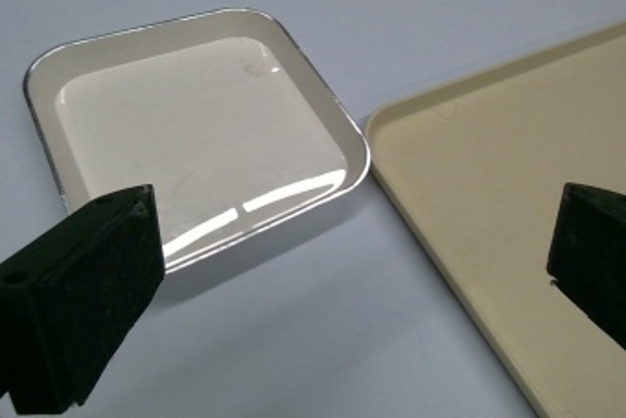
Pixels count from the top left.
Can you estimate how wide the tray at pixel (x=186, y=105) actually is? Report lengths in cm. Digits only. 15.2
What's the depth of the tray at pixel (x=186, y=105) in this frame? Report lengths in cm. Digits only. 23.4
